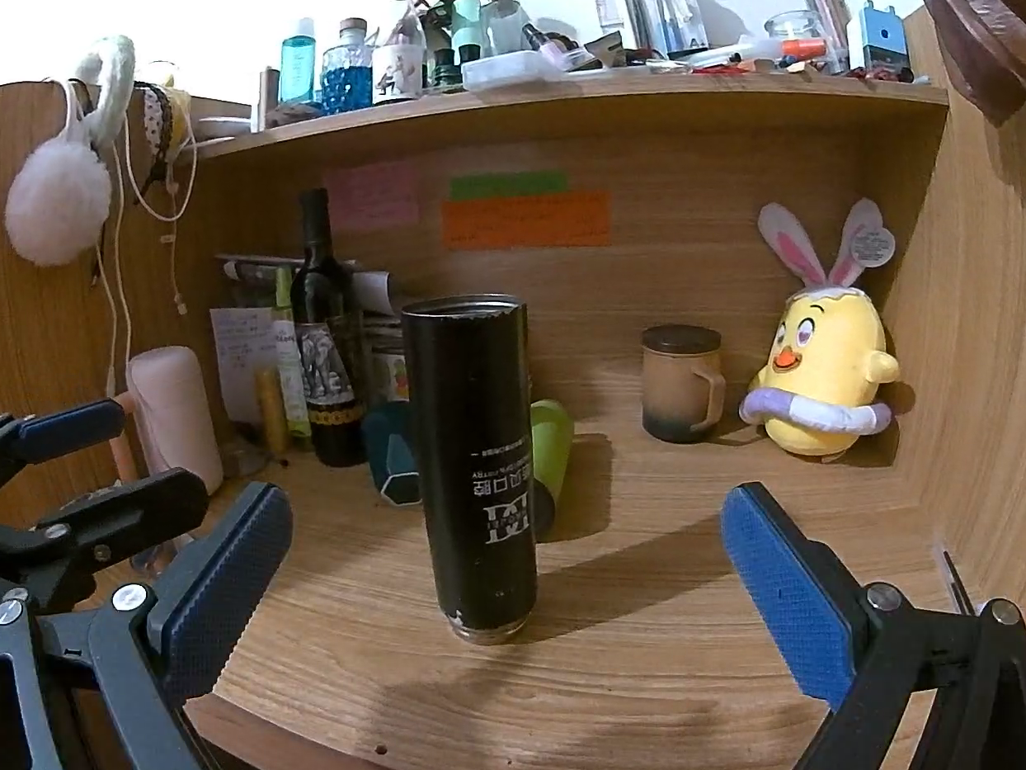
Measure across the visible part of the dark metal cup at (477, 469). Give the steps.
Real size ≈ 5.8 cm
Opposite edges: (419, 474), (532, 465)
Size in pixels = √((532 − 419)² + (474 − 465)²) = 113 px
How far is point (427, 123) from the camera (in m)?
0.420
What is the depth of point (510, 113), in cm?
40.7
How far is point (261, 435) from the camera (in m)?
0.590
